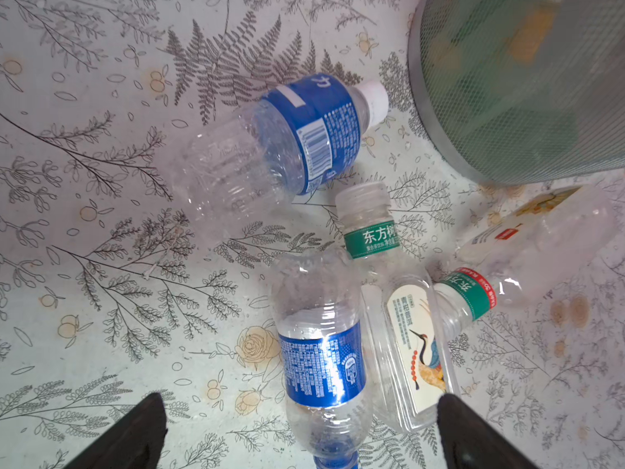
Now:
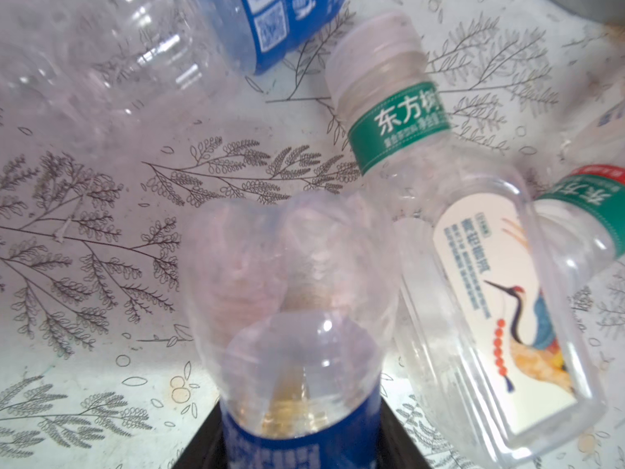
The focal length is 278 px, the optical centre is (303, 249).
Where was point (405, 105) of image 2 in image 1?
[379, 231]
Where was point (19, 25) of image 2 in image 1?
[144, 135]
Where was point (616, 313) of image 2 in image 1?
[481, 353]
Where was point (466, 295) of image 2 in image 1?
[400, 336]
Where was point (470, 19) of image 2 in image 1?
[410, 171]
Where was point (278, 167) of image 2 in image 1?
[295, 244]
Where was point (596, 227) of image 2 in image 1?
[464, 303]
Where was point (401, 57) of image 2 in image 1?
[379, 206]
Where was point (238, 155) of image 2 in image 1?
[271, 234]
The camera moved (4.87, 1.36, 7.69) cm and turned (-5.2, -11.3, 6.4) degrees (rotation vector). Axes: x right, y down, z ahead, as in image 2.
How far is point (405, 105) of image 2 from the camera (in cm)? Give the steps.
Match in image 1: (379, 231)
Lens distortion: small, but non-square pixels can throw off triangulation
Depth ≈ 10.4 cm
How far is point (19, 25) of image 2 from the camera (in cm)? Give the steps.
Match in image 1: (144, 135)
Lens distortion: small, but non-square pixels can throw off triangulation
Depth ≈ 12.5 cm
